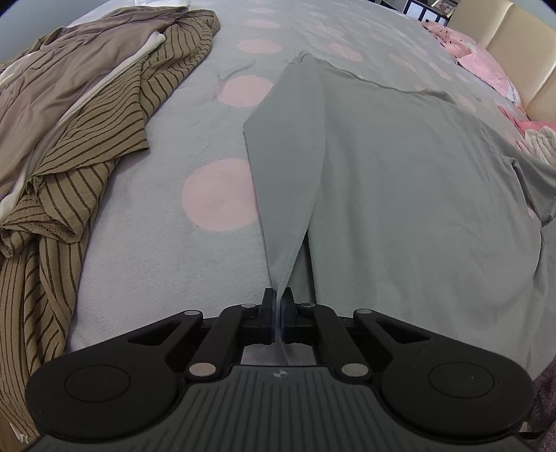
Depth-wise, pixel (223, 300) or pixel (275, 52): which comes first?
Answer: pixel (223, 300)
Compute the depth of pixel (105, 86) in camera coordinates.
Answer: 21.9 cm
What's the distance to pixel (277, 68) from the camera position?
Answer: 31.1 cm
How much distance separates the camera from pixel (244, 275)?
Answer: 17.9 cm
Which is closer to where the photo was taken from, pixel (211, 125) or pixel (312, 227)?
Answer: pixel (312, 227)
